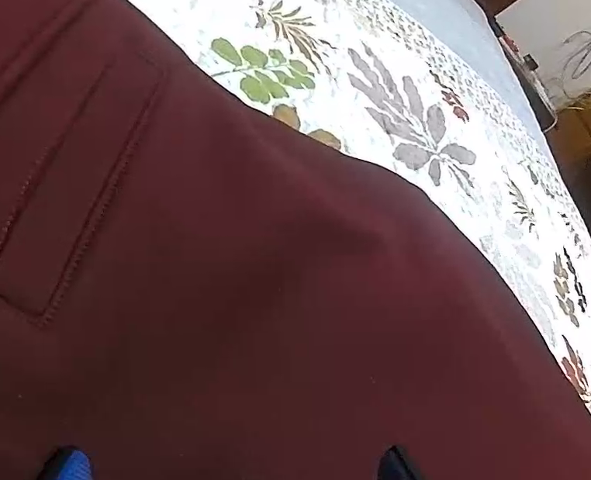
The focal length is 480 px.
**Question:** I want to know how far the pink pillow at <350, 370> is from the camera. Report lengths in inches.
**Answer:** I can't answer that: there isn't a pink pillow in the photo.

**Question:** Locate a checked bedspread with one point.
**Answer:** I can't find the checked bedspread in this picture.

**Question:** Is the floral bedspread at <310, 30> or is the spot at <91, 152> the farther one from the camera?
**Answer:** the floral bedspread at <310, 30>

